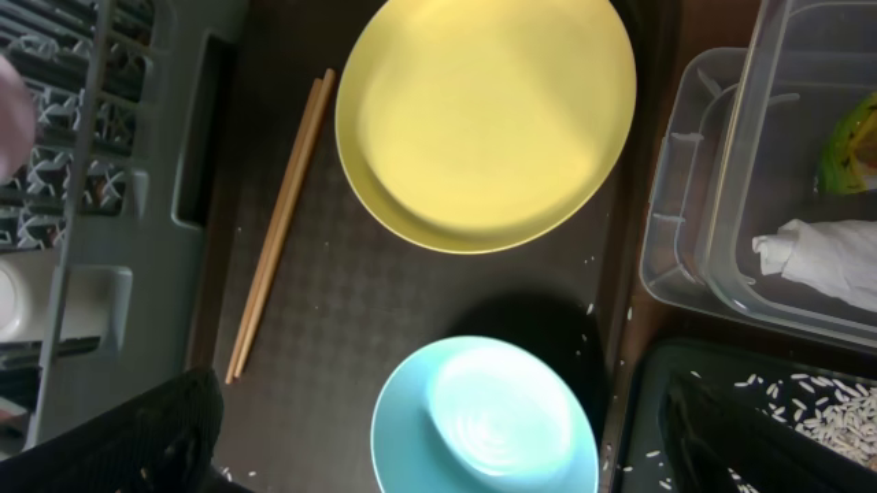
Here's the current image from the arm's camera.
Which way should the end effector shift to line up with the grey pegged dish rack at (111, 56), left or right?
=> Confirmed: left.
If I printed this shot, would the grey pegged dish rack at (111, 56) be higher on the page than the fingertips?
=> Yes.
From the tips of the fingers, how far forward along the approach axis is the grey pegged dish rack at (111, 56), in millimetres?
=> 234 millimetres or so.
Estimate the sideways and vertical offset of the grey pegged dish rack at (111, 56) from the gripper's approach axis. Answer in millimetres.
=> It's 209 millimetres to the left and 64 millimetres up in the gripper's frame.
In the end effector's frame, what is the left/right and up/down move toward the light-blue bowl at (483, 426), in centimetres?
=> The sideways and vertical offset from the gripper's axis to the light-blue bowl at (483, 426) is 2.9 centimetres to the right and 14.2 centimetres down.
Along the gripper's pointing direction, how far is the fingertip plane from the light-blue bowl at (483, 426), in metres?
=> Approx. 0.129 metres.
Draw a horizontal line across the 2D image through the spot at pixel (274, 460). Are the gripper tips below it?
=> No.
